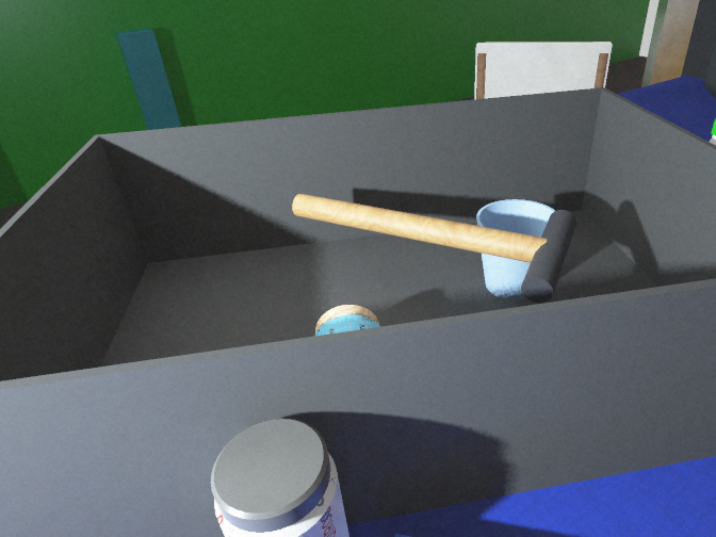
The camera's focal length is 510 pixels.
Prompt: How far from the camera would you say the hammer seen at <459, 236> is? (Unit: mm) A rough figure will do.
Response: 476

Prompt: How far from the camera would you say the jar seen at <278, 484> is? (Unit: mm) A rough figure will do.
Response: 251

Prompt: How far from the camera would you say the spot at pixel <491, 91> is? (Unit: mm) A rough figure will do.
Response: 1704

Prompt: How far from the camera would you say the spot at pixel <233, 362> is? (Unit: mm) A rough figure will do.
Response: 271

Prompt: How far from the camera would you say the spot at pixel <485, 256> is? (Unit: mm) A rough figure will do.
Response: 536

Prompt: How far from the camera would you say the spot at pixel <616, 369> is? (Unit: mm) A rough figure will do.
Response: 304

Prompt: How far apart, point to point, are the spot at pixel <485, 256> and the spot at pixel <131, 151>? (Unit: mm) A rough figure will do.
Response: 413

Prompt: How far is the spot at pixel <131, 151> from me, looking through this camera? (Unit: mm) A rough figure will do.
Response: 605

